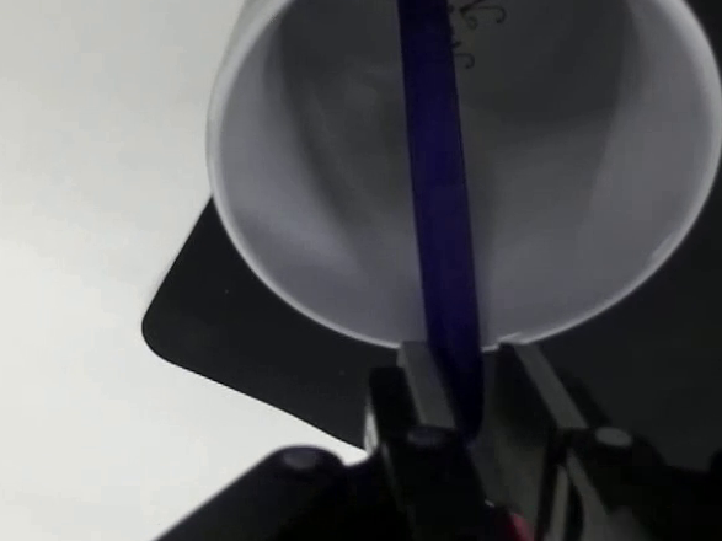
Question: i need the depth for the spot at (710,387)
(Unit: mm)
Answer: 323 mm

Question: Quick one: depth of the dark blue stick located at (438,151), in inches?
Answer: 6.7 in

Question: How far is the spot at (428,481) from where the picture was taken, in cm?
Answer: 10.9 cm

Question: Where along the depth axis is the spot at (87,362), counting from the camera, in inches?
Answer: 13.0 in

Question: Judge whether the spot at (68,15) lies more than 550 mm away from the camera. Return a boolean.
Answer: false

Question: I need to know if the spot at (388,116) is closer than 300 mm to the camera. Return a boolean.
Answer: true

